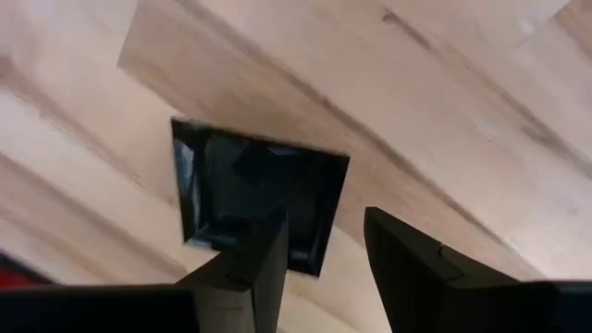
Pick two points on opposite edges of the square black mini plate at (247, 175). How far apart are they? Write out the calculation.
Real size ≈ 7.4 cm
Edges: (178, 177), (333, 216)
Size in pixels = √((333 - 178)² + (216 - 177)²) = 160 px
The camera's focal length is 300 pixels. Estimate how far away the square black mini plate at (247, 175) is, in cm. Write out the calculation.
Distance from the camera = focal length × real size / size in pixels = 300 × 7.4 / 160 = 13.9 cm
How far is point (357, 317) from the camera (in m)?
0.168
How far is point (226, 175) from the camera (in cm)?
13.3
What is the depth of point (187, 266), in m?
0.173
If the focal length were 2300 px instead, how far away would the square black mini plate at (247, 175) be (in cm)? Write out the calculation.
Distance from the camera = focal length × real size / size in pixels = 2300 × 7.4 / 160 = 106.4 cm
